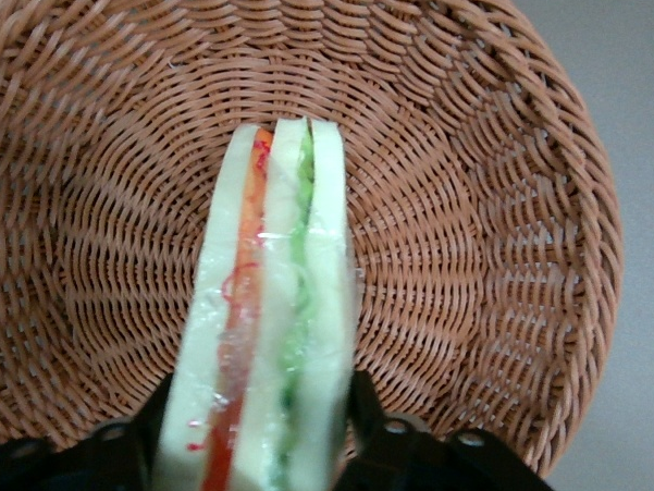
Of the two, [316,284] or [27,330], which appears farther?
[27,330]

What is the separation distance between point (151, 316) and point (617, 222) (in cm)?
21.3

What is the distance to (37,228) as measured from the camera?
202 millimetres

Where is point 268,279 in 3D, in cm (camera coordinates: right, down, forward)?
(-1.9, 1.1, 13.9)

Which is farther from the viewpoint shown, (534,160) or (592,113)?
(592,113)

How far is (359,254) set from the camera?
208 millimetres

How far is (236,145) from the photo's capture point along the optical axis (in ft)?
0.540

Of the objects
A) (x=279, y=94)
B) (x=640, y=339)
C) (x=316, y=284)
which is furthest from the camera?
(x=640, y=339)

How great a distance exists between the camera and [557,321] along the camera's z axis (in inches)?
7.06

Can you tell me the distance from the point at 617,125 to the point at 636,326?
0.108 meters

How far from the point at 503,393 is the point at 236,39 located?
0.205 metres

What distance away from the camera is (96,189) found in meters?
0.205

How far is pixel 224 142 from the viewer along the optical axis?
0.203 m

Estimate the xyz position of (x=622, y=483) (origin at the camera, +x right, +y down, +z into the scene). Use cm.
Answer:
(17.0, 13.7, 24.0)

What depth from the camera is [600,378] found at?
17.1 cm

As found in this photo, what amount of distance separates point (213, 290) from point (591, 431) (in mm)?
230

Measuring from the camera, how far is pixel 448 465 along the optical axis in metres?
0.105
